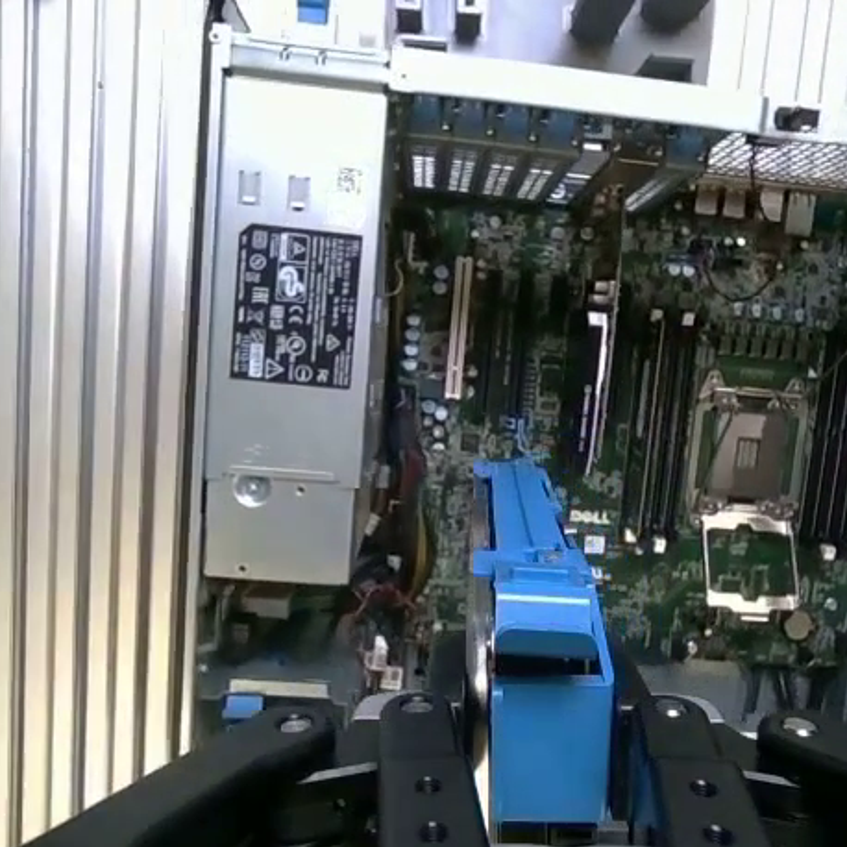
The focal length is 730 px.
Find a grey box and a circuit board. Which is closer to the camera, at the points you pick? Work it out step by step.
Grey box: pixel (294, 374), depth: about 30.8 cm
Circuit board: pixel (779, 294), depth: about 46.7 cm
Comparison: 30.8 < 46.7
Closer: grey box
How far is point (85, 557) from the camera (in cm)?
48.2
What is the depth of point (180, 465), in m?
0.48
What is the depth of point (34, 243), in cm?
45.3
